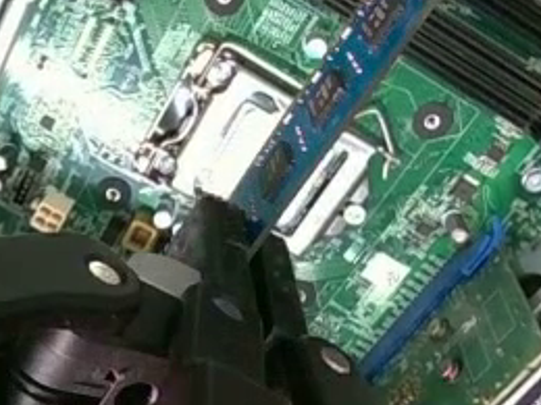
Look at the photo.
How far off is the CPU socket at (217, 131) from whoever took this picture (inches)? 10.5 inches
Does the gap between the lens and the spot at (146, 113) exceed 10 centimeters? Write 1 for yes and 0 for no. 1
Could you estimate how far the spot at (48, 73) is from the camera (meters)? 0.266 meters
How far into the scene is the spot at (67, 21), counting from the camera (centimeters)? 25.9 centimeters
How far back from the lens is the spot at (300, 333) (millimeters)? 139 millimeters
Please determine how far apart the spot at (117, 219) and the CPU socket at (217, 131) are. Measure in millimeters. 49 millimeters
